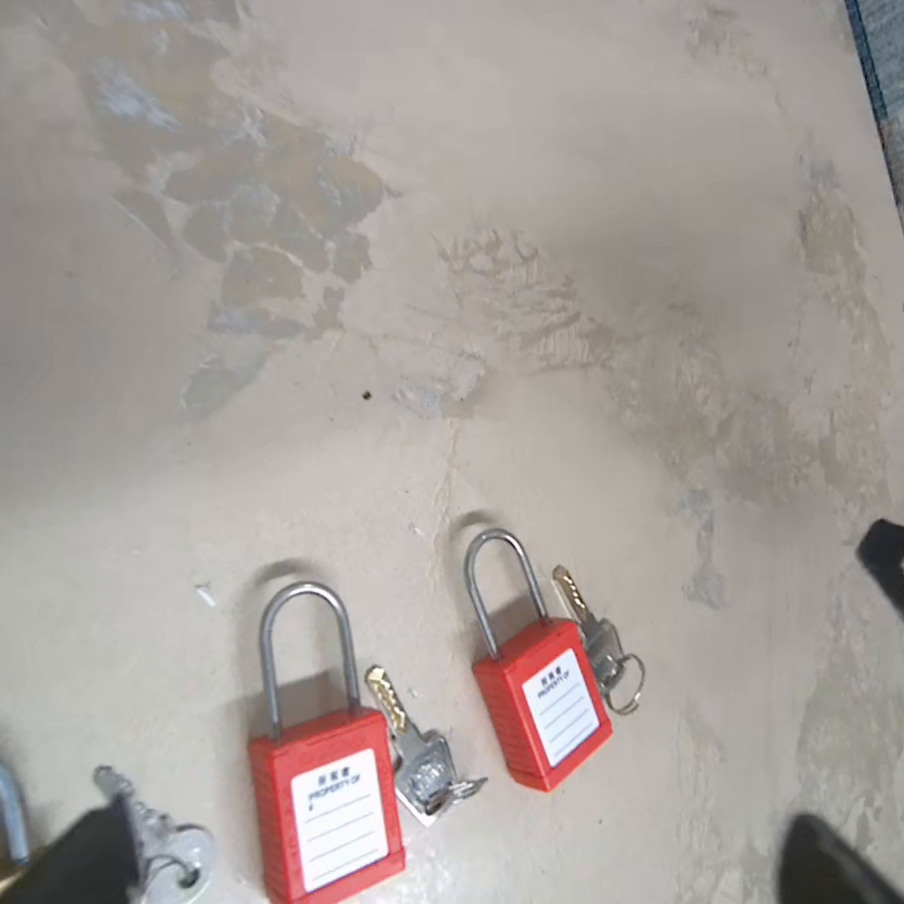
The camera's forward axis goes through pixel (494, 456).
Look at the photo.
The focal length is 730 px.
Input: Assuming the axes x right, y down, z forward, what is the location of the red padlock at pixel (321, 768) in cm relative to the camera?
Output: (-4.0, 9.0, 21.5)
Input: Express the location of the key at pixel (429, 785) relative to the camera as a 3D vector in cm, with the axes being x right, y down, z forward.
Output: (-1.0, 11.2, 25.3)
